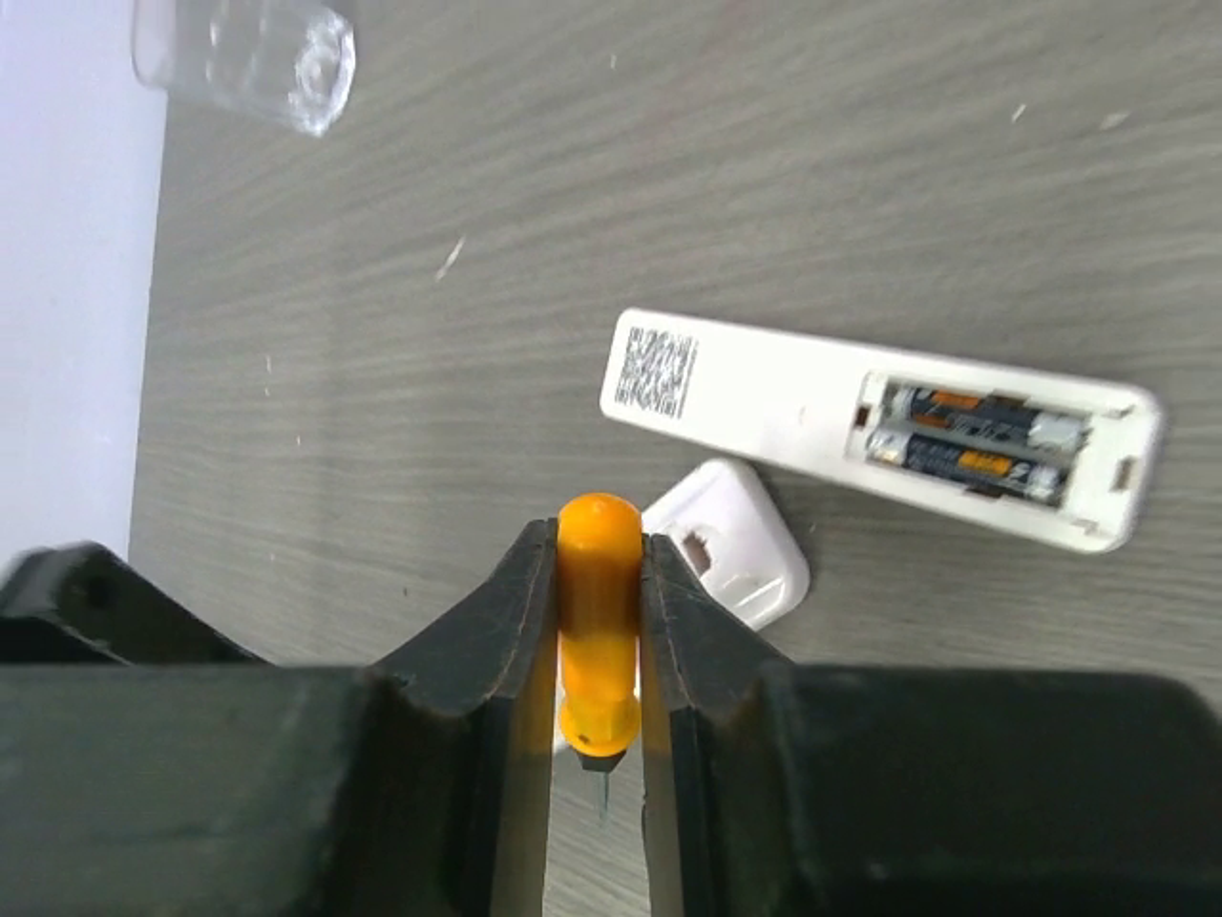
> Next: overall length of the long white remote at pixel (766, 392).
~147 millimeters
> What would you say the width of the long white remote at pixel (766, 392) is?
~35 millimeters
